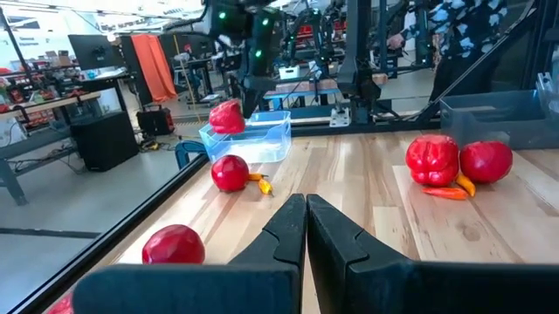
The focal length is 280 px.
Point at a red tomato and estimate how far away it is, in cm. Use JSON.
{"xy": [173, 247], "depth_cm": 30.5}
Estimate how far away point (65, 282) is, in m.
0.34
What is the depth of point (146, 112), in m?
4.07
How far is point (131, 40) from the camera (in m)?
4.05
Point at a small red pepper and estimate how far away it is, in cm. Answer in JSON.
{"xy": [225, 120], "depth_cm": 59.0}
